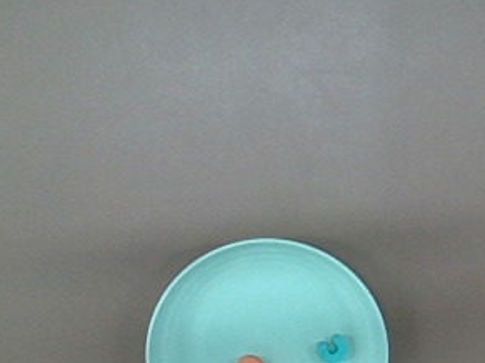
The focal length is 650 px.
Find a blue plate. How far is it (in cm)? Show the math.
Pixel: (267, 298)
Edges: (147, 353), (387, 353)
Apparent span = 387 − 147 = 240 px
Real span ≈ 19.6 cm
Depth = focal length × real span ÷ apparent span = 650 × 19.6 ÷ 240 = 53.1 cm
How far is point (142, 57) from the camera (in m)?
0.504
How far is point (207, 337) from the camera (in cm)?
54.3
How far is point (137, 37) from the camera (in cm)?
50.2
